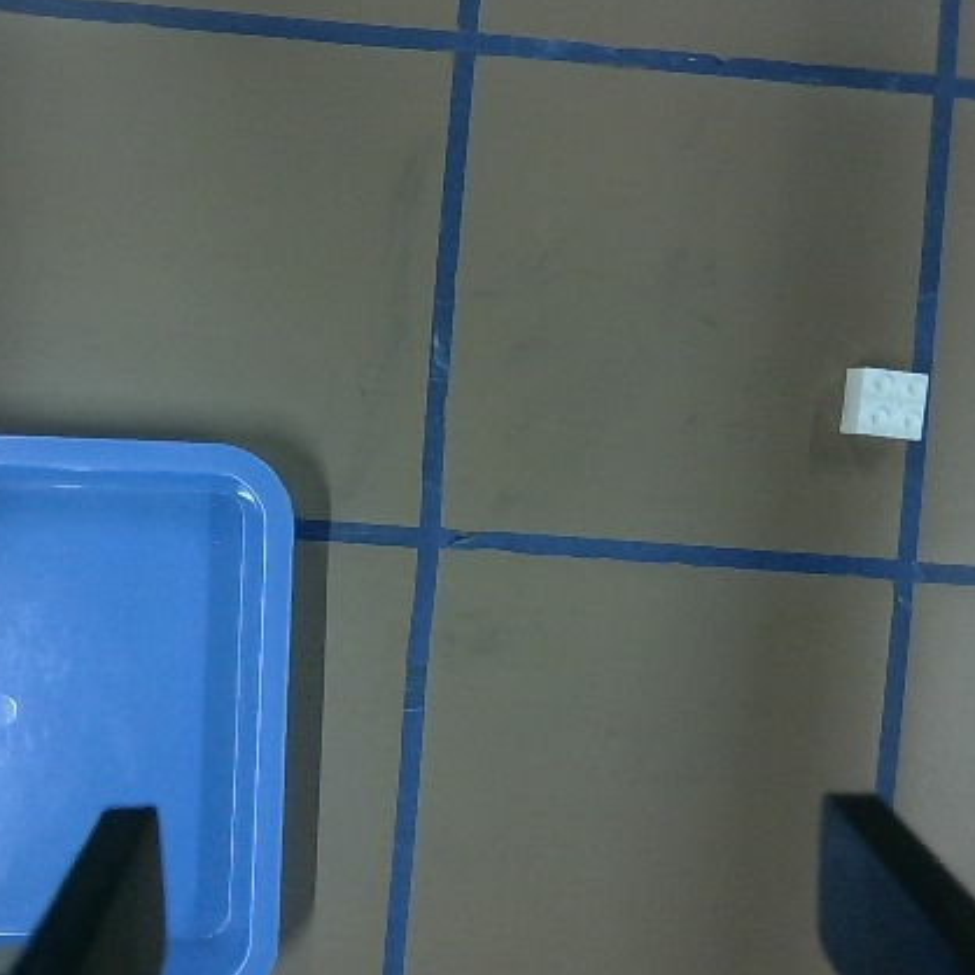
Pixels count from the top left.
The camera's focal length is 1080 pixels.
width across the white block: 0.037m
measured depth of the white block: 0.524m
